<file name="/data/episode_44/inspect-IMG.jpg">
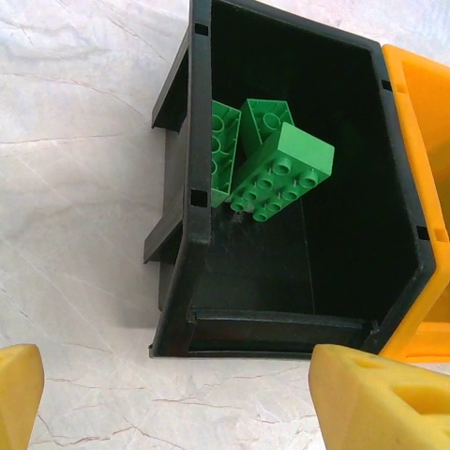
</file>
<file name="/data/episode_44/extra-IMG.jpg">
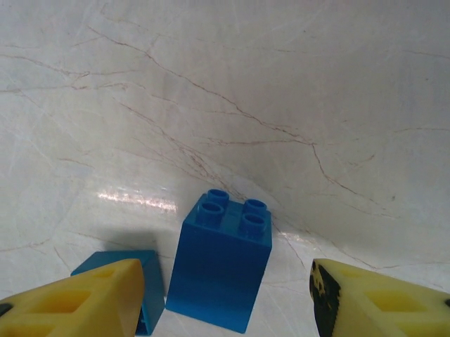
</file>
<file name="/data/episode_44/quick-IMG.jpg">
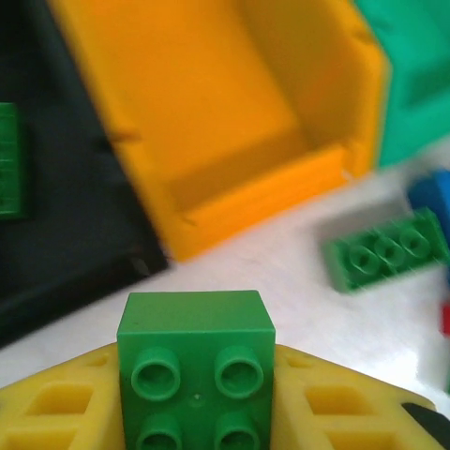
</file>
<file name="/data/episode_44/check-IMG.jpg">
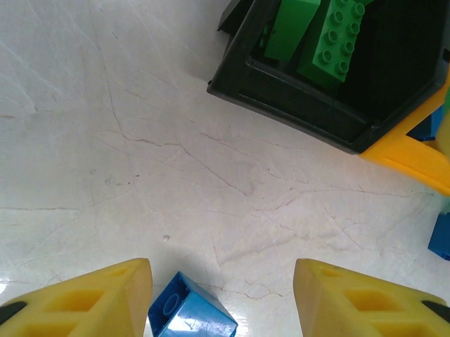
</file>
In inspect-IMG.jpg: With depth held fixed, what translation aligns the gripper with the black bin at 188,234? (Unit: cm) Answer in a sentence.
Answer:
Correction is 0.5 cm to the right and 1.1 cm up.
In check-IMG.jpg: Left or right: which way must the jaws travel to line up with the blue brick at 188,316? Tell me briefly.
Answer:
Left, that's it.
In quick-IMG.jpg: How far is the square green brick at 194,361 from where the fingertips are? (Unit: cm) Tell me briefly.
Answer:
About 1.7 cm from the square green brick at 194,361.
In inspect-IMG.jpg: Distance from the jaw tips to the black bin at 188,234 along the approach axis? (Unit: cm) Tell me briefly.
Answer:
5.2 cm ahead.
